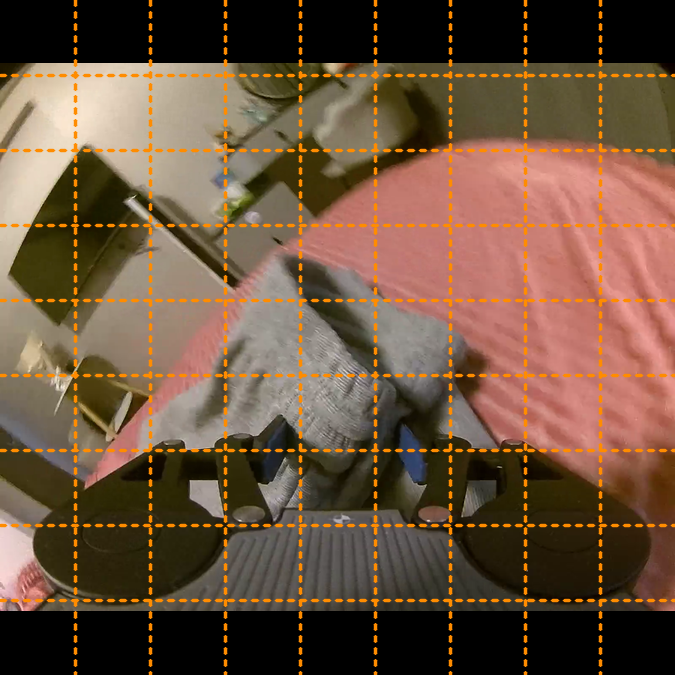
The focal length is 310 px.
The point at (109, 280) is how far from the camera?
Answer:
1.54 m.
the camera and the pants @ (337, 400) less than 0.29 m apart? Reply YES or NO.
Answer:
YES.
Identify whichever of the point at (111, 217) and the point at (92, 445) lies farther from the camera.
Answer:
The point at (92, 445).
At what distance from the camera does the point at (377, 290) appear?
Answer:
0.28 m.
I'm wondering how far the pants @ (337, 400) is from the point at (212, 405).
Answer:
0.09 m.
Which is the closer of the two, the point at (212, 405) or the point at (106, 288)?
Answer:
The point at (212, 405).
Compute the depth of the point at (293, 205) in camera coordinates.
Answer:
1.31 m.
